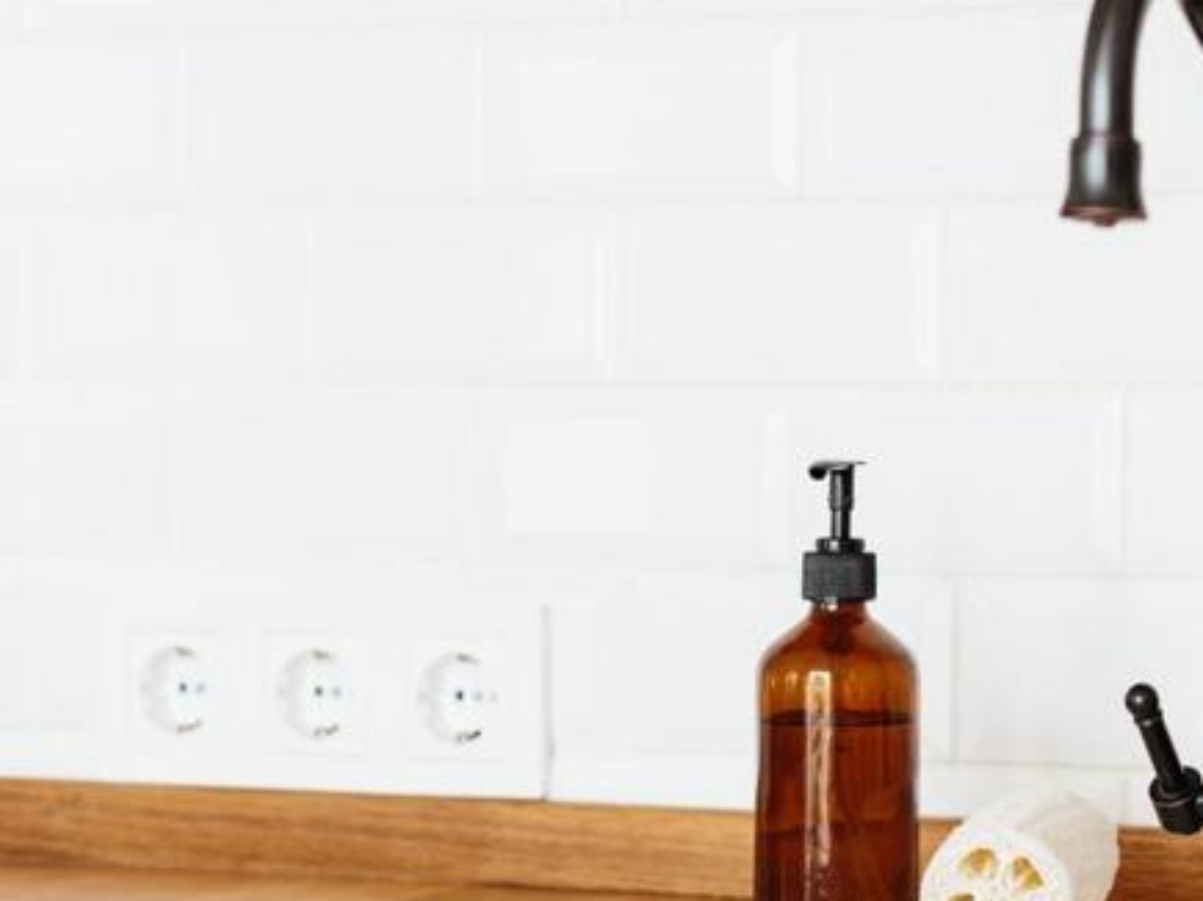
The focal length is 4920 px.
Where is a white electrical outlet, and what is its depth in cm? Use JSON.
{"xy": [330, 689], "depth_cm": 246.1}
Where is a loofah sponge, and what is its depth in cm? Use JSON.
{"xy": [1019, 880], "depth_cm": 213.5}
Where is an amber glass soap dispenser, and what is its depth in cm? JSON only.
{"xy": [836, 755], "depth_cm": 216.9}
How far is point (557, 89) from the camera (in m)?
2.450
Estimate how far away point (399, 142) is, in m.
2.481
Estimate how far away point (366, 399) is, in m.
2.480
